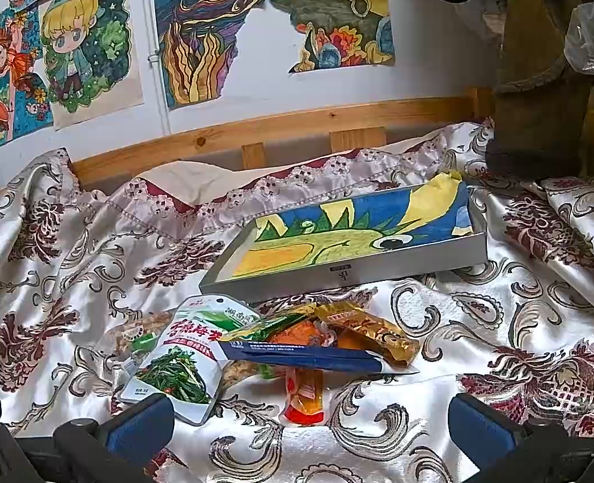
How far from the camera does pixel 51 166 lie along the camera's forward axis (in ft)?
2.600

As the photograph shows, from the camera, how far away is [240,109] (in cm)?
94.2

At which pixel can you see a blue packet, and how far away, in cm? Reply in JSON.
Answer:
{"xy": [306, 355], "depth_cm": 33.2}

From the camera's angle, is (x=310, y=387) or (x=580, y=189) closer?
(x=310, y=387)

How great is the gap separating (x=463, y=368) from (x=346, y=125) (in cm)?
65.8

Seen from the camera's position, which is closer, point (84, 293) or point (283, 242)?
point (84, 293)

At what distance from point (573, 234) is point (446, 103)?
52.6cm

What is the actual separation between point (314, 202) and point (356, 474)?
601mm

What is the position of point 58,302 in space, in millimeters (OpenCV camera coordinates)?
(-348, 78, 546)

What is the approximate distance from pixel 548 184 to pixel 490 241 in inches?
4.49

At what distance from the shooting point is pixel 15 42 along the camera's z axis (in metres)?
0.865

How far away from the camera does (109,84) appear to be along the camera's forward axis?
36.04 inches

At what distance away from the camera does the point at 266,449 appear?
0.281m

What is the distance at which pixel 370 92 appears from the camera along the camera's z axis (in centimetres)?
92.2

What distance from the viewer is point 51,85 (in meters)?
0.910

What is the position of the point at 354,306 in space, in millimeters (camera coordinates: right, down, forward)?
(60, 67, 437)

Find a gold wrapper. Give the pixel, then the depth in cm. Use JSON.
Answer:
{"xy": [372, 332], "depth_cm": 37.1}

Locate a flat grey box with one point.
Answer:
(352,250)

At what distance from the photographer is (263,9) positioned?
0.864m
